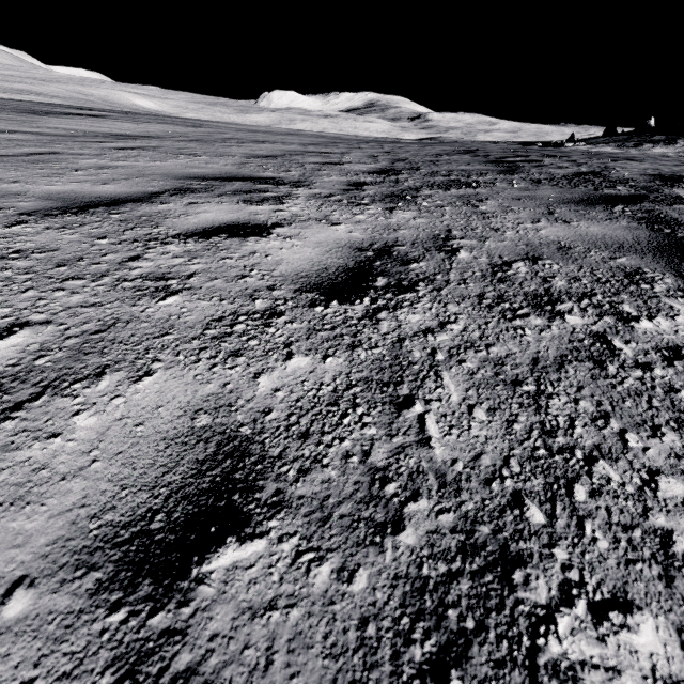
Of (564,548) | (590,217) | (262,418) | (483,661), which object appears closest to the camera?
(483,661)

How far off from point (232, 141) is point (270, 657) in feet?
31.7

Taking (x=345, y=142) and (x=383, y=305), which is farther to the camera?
(x=345, y=142)

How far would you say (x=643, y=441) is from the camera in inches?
40.0

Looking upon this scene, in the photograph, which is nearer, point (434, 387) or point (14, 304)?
point (434, 387)

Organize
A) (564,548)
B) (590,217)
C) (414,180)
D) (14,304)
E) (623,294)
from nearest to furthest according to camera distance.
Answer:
(564,548) < (14,304) < (623,294) < (590,217) < (414,180)

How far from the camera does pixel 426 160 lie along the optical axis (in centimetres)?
702

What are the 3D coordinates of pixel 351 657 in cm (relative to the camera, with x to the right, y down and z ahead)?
(2, 57, 62)

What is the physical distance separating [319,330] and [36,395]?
961 mm

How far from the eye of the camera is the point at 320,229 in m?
2.57

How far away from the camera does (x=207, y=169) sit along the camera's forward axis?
4.33 m

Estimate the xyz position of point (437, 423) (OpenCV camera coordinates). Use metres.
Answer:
(0.30, 0.26, 1.08)

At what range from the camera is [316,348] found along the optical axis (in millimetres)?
1364

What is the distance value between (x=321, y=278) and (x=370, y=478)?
4.00 feet

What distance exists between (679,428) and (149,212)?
314 centimetres

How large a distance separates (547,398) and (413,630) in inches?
33.2

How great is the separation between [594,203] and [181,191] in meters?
3.99

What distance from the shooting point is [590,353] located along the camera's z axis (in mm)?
1374

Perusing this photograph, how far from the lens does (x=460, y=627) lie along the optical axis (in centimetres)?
66

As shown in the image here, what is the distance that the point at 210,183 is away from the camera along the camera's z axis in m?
3.57

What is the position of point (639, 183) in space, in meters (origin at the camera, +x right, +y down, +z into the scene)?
(3.97, -2.12, 4.56)

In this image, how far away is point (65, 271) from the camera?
169 centimetres
